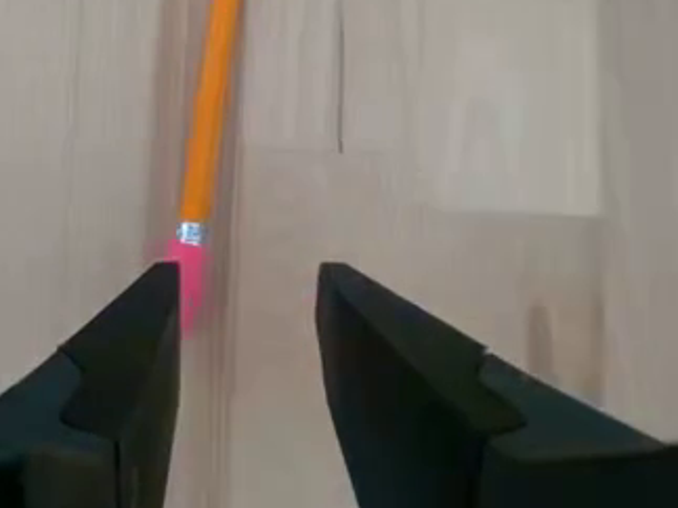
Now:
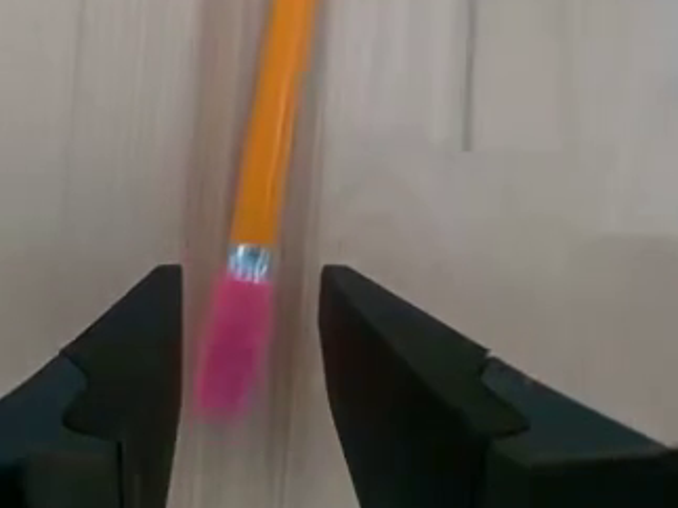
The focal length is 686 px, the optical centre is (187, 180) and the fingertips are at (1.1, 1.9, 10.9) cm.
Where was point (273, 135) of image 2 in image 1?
[207, 134]
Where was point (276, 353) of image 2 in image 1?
[211, 299]
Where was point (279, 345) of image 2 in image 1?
[214, 292]
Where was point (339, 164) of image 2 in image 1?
[252, 167]
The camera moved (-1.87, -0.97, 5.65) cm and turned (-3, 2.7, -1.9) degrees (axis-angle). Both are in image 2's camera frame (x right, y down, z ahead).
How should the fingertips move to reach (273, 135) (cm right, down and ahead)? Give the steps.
Match in image 1: (207, 134)
Lens distortion: small
Without the rotation = (207, 134) rotated by (3, -2.7, 1.9) degrees = (177, 98)
Disparity in x = 177 - 273 = -96 px
Pixels from centre = 177 - 187 = -10 px
Depth = (focal length * move right - pixels from centre * move ahead) / disparity = (686 * (-1.87) - (-10) * 5.65) / (-96) = (-1282.82 - (-56.5)) / (-96) = -1226.32 / (-96) = 12.8 cm
Right of the camera = (x - centre x) * depth / focal length = (273 - 187) * 12.8 / 686 = 1.6 cm
Down from the camera = (y - centre y) * depth / focal length = (135 - 180) * 12.8 / 686 = -0.8 cm
From the fingertips = (right, down, depth) - fingertips = (1.6, -0.8, 12.8) - (1.1, 1.9, 10.9) = (0.5, -2.7, 1.9) cm
Between the fingers? no
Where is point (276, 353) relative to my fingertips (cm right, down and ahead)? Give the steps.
Match in image 1: (211, 299)
Lens distortion: small
Without the rotation = (211, 299) rotated by (3, -2.7, 1.9) degrees = (175, 262)
Disparity in x = 175 - 276 = -101 px
Pixels from centre = 175 - 187 = -12 px
Depth = (focal length * move right - pixels from centre * move ahead) / disparity = (686 * (-1.87) - (-12) * 5.65) / (-101) = (-1282.82 - (-67.8)) / (-101) = -1215.02 / (-101) = 12.0 cm
Right of the camera = (x - centre x) * depth / focal length = (276 - 187) * 12.0 / 686 = 1.6 cm
Down from the camera = (y - centre y) * depth / focal length = (353 - 180) * 12.0 / 686 = 3.0 cm
From the fingertips = (right, down, depth) - fingertips = (1.6, 3.0, 12.0) - (1.1, 1.9, 10.9) = (0.5, 1.1, 1.1) cm
Between the fingers? maybe
